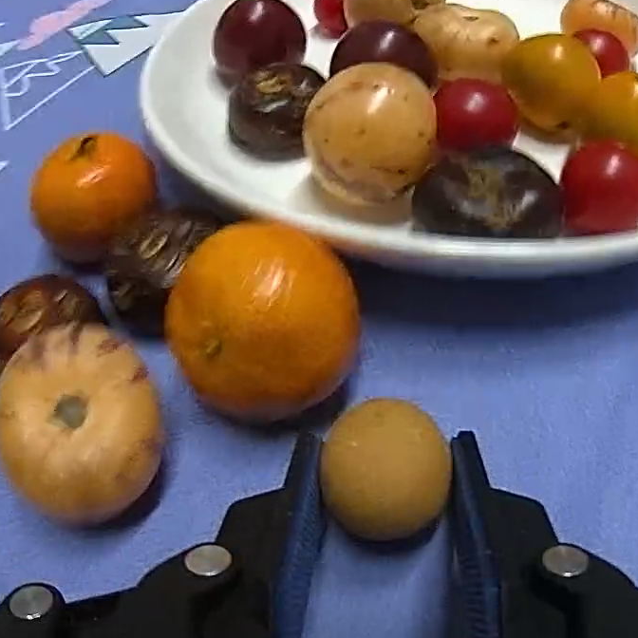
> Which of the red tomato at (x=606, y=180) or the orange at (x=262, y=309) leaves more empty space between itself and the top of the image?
the orange
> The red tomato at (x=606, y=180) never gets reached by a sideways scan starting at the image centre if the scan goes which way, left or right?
left
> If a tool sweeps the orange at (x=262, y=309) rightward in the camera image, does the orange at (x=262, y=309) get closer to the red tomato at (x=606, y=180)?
yes
